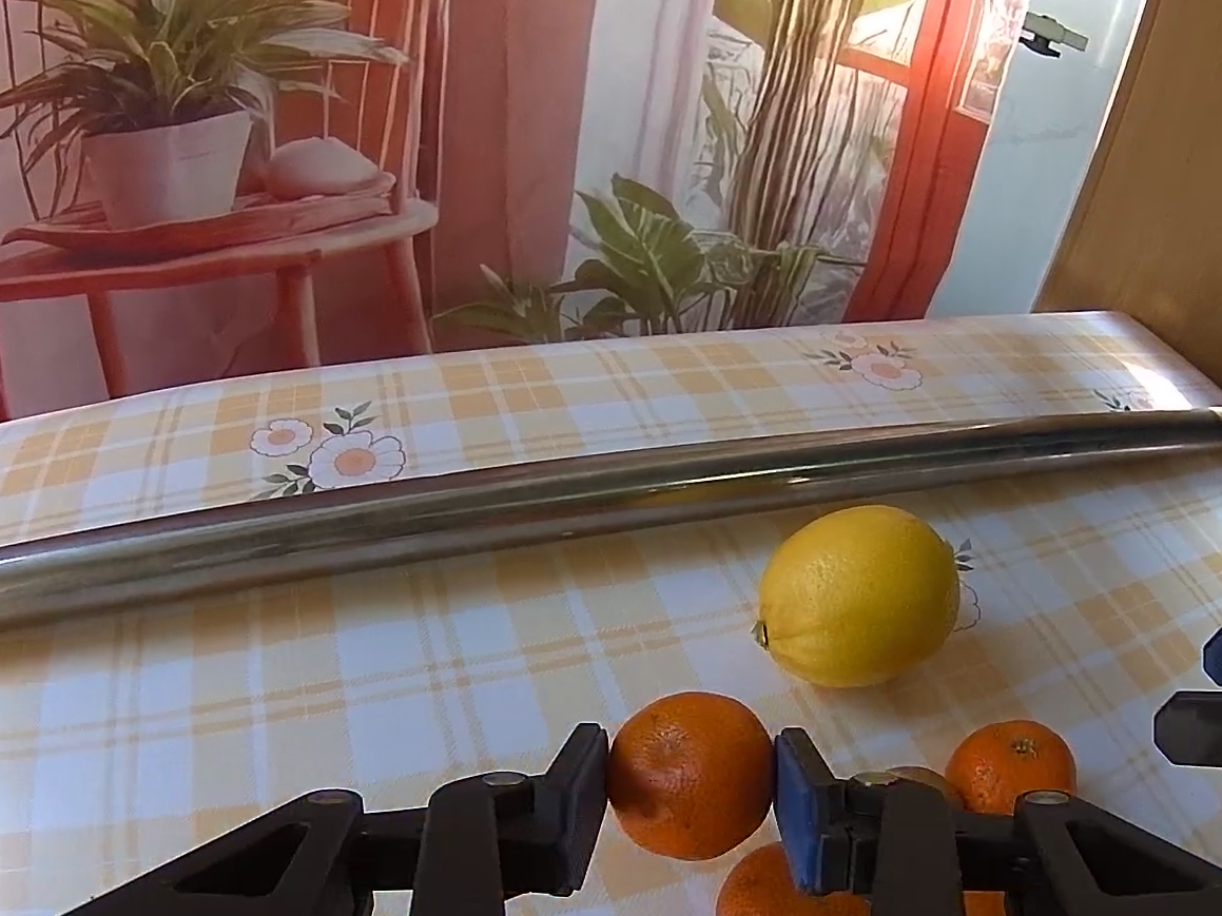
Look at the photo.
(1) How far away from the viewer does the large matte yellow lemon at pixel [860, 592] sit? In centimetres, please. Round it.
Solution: The large matte yellow lemon at pixel [860, 592] sits about 22 cm away.
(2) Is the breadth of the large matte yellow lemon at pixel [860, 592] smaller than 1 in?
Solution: No.
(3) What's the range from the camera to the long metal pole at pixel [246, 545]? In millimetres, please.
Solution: I'd estimate 220 mm.
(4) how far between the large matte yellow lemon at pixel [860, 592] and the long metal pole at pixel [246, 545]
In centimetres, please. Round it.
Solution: It comes to 19 cm.
